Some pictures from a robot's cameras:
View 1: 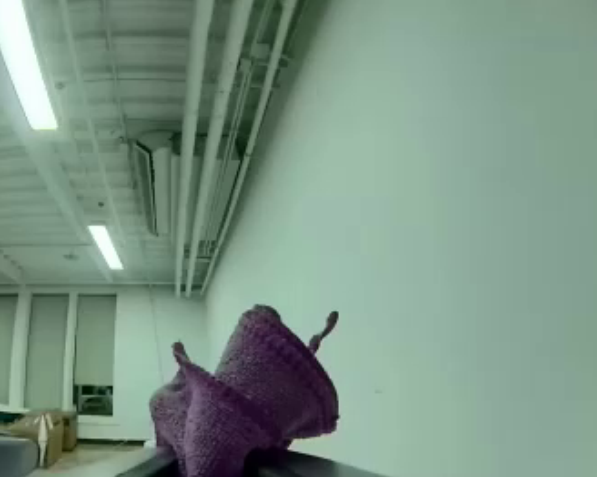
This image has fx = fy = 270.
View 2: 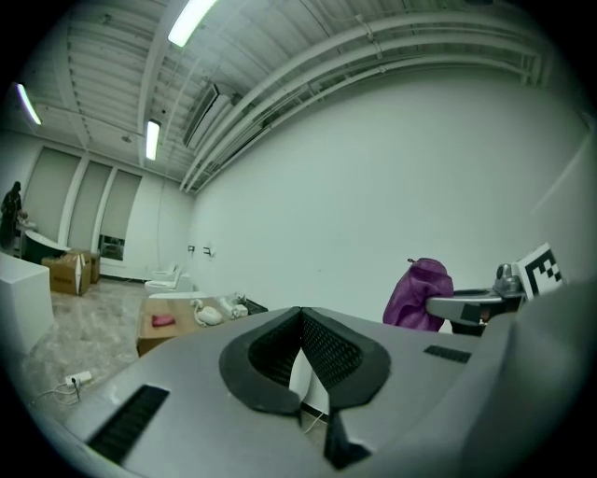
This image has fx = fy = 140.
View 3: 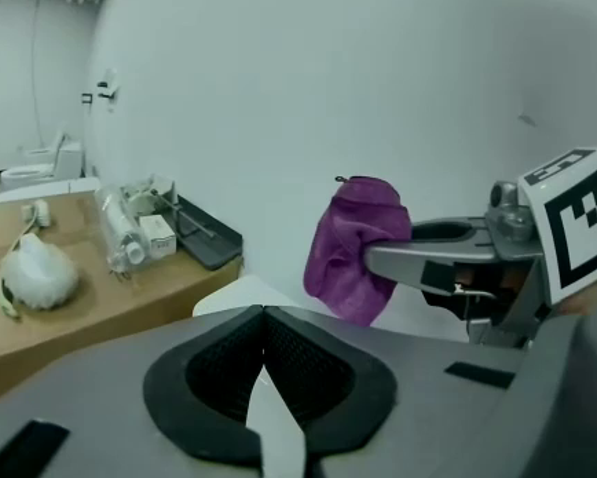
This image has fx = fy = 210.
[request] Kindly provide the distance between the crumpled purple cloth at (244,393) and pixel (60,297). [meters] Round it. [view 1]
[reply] Around 5.2 m.
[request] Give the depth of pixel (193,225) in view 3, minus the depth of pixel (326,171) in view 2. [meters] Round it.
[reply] -0.4 m.
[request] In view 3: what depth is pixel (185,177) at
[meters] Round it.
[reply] Around 0.5 m.
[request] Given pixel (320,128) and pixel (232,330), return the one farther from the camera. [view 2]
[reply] Pixel (320,128).
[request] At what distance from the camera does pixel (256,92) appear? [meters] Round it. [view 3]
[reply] Around 0.3 m.
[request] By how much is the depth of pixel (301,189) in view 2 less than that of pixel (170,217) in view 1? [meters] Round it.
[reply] 1.5 m.
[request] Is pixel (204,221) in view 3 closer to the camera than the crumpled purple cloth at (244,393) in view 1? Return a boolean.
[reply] False
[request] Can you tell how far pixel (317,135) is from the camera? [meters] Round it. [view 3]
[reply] Around 0.3 m.
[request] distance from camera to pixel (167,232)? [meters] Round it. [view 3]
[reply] Around 0.4 m.
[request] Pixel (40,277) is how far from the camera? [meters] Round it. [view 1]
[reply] Around 3.2 m.
